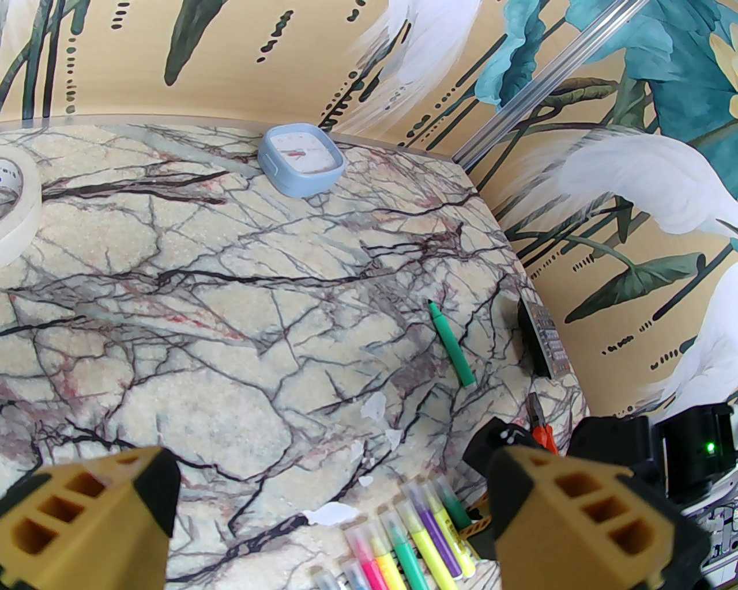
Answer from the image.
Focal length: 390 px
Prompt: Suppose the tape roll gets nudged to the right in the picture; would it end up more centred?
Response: yes

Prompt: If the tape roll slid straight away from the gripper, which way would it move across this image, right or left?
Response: left

